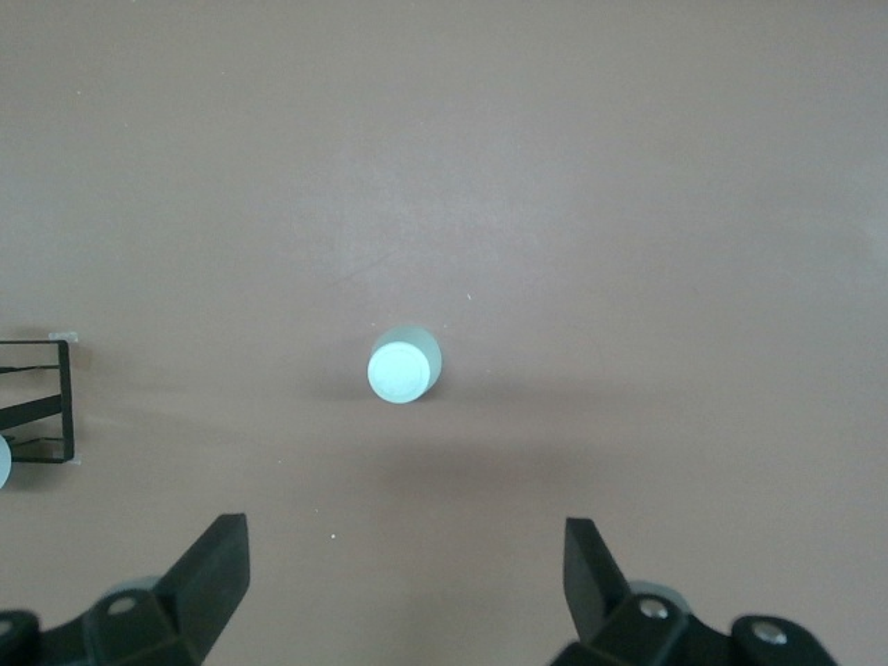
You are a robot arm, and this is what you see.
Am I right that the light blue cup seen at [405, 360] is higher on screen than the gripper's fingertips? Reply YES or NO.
YES
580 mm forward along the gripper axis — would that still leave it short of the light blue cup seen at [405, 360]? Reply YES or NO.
NO
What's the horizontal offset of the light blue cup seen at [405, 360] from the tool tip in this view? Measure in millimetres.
24 mm to the left
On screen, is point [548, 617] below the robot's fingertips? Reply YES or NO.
YES
